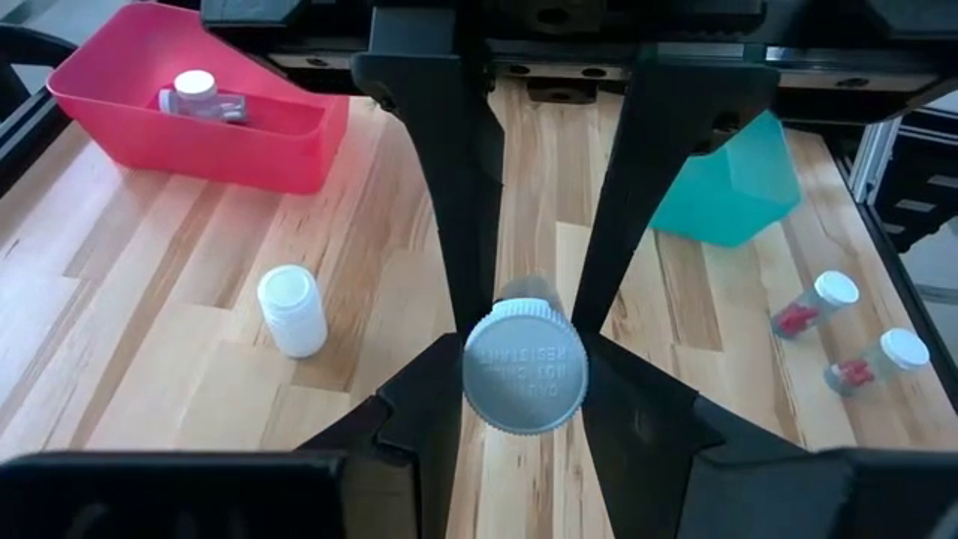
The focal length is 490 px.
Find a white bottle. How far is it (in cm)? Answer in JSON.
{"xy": [292, 312], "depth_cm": 27.8}
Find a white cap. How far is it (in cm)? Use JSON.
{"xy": [523, 367], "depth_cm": 9.8}
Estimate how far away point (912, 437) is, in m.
0.35
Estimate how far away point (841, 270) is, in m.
0.44
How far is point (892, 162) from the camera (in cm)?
56.6
